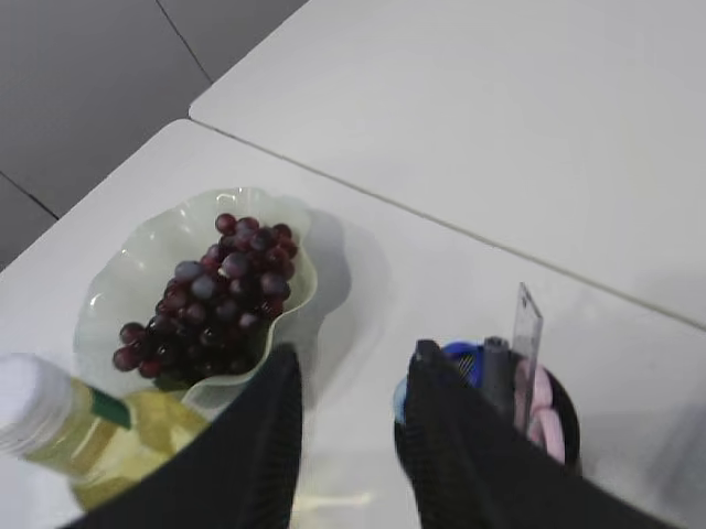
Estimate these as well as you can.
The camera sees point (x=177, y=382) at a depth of 41.0 centimetres.
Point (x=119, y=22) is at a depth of 98.6 centimetres.
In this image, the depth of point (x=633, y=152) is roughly 43.8 centimetres.
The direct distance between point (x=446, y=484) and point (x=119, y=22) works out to 109.5 centimetres.
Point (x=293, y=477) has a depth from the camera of 10.9 centimetres.
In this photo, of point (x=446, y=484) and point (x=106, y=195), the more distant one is point (x=106, y=195).
